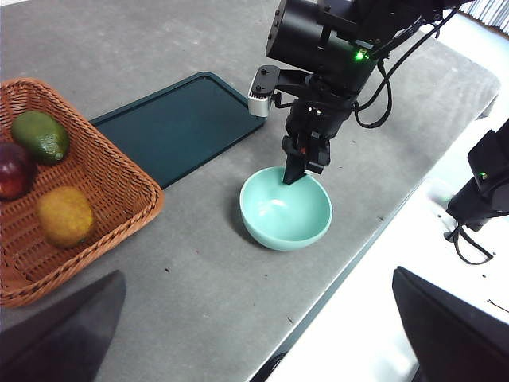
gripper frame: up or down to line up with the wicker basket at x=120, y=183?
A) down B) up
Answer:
A)
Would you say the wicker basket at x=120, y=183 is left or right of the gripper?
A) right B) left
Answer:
B)
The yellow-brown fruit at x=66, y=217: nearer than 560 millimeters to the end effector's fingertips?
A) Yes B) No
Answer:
A)
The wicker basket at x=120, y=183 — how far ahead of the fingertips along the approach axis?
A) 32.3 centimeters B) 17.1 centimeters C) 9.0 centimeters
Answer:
A)
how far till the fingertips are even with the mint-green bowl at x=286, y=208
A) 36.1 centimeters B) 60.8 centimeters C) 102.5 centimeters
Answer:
A)
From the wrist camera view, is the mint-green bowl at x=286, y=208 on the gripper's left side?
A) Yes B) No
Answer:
B)
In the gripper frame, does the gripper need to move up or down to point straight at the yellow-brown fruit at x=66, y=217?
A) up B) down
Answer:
B)
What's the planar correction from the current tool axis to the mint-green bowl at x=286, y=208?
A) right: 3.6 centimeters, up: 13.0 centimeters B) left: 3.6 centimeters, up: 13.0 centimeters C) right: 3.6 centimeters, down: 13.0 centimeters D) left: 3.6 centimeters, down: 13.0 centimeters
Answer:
C)
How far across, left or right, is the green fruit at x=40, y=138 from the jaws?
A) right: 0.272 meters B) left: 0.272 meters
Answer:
B)
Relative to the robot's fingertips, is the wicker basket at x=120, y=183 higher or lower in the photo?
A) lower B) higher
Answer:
B)
